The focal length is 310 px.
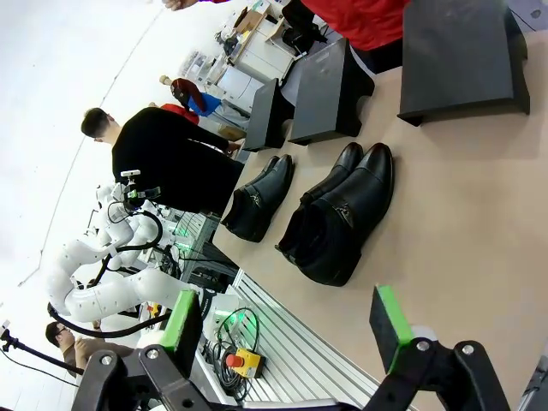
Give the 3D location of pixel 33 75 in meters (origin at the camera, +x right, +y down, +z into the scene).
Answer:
(-4.130, -2.322, 3.779)

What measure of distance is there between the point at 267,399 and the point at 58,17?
20.622 ft

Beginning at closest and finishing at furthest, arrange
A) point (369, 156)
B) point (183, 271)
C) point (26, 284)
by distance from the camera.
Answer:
point (369, 156) < point (183, 271) < point (26, 284)

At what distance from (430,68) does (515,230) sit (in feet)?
0.917

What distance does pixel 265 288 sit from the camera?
736 millimetres

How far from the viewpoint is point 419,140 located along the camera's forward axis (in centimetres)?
49.2

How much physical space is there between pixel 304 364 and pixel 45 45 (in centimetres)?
603.9

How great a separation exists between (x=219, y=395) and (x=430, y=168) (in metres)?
0.894

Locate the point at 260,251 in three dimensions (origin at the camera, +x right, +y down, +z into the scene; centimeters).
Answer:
(-3.8, 11.0, 84.6)

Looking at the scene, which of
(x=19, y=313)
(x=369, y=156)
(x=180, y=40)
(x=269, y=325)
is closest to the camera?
(x=369, y=156)

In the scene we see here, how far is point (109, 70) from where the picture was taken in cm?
448.6

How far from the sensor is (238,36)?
4567 millimetres

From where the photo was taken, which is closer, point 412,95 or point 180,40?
point 412,95

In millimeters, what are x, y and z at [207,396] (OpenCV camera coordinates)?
(-230, 633, 916)

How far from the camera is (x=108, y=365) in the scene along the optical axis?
0.284ft

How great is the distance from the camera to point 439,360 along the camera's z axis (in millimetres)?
90

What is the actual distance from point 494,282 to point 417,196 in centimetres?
19.7

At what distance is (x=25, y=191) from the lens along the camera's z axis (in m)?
4.028

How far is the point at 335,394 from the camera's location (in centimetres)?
58.0

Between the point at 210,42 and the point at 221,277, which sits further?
the point at 210,42

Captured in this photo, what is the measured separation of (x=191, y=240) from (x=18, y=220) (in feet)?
13.569

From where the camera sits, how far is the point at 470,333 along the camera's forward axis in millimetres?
293

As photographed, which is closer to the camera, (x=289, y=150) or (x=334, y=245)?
(x=334, y=245)
